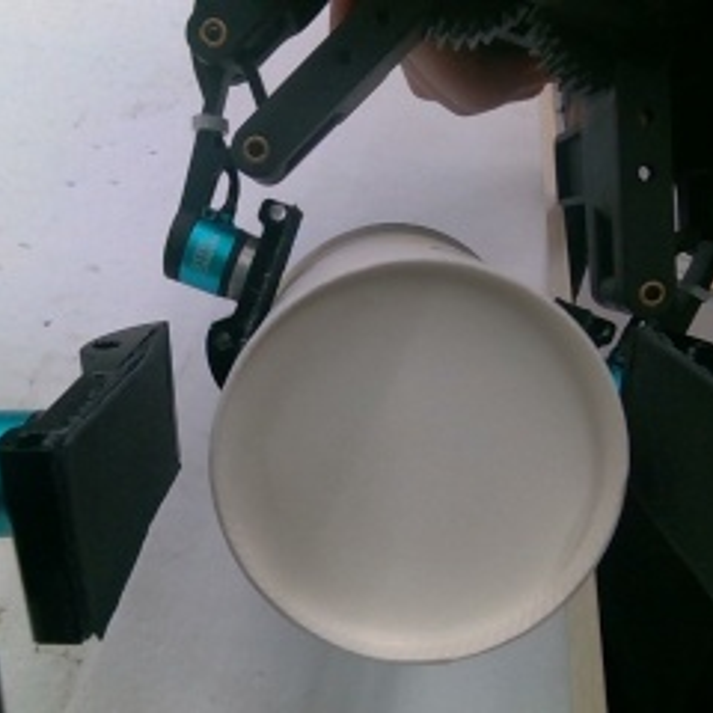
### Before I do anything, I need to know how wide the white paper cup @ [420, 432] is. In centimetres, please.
4.7

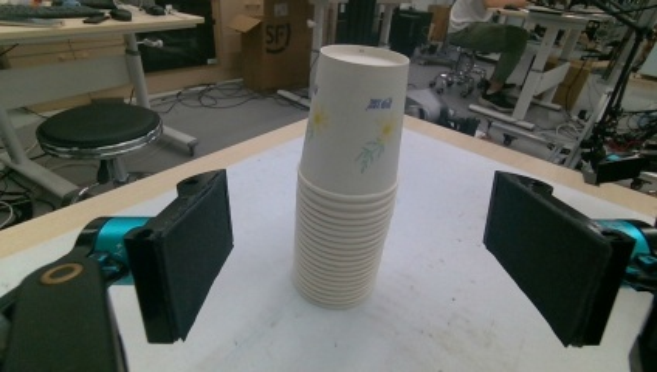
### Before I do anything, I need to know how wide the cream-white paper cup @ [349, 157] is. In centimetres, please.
5.4

